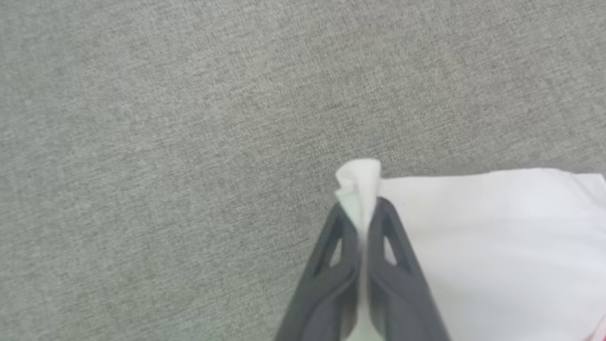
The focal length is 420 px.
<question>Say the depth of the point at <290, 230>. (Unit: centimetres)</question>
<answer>16.1</answer>
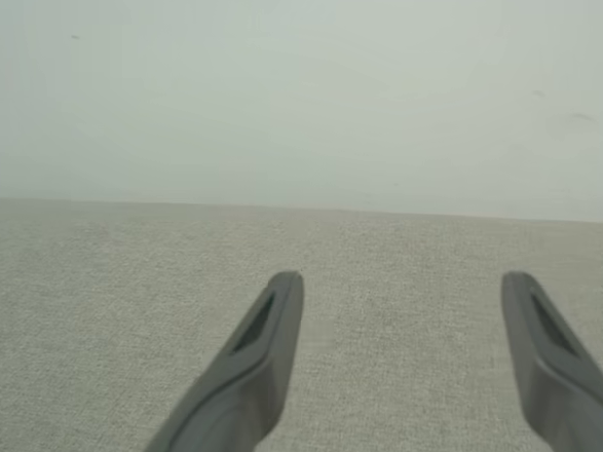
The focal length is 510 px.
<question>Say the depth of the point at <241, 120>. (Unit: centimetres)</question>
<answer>70.4</answer>
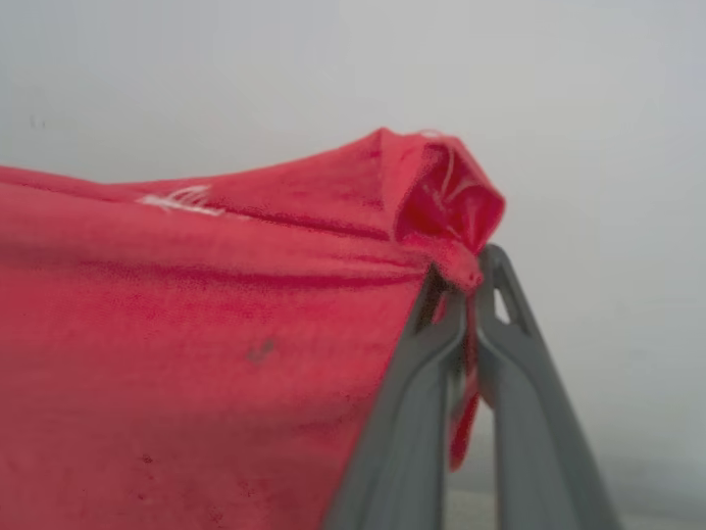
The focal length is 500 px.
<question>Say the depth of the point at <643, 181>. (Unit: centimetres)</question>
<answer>34.8</answer>
